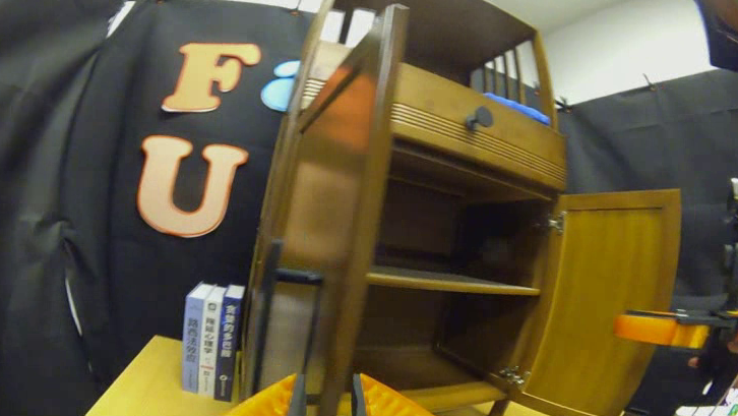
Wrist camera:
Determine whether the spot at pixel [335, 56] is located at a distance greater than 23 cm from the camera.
yes
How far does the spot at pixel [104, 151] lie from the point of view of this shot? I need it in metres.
0.727 m
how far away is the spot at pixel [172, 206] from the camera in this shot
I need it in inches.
31.7 in
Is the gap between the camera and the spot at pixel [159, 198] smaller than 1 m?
yes
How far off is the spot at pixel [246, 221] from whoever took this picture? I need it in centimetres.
86.8 cm
